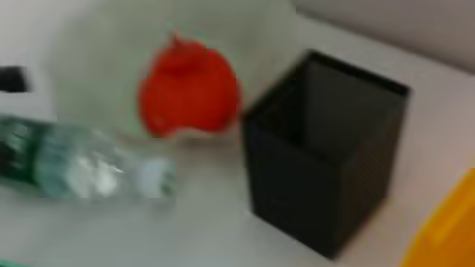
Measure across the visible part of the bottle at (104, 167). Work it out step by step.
True size ≈ 12.6 cm
Edges: (12, 154), (174, 177)
Size in pixels = sqrt((174 - 12)^2 + (177 - 154)^2) = 164 px
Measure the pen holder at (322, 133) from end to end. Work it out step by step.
True size ≈ 12.1 cm
Edges: (286, 231), (350, 65)
Size in pixels = sqrt((350 - 286)^2 + (231 - 65)^2) = 178 px
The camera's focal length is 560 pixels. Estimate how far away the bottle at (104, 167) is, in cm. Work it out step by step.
Depth = focal length * true size / size in pixels = 560 * 12.6 / 164 = 43.0 cm
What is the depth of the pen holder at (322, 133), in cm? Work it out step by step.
Depth = focal length * true size / size in pixels = 560 * 12.1 / 178 = 38.1 cm
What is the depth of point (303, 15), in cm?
55.8
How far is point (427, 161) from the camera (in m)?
0.424
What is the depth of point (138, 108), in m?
0.479
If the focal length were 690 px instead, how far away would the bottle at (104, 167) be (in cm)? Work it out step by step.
Depth = focal length * true size / size in pixels = 690 * 12.6 / 164 = 53.0 cm
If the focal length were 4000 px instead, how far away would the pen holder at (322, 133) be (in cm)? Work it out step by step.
Depth = focal length * true size / size in pixels = 4000 * 12.1 / 178 = 271.9 cm
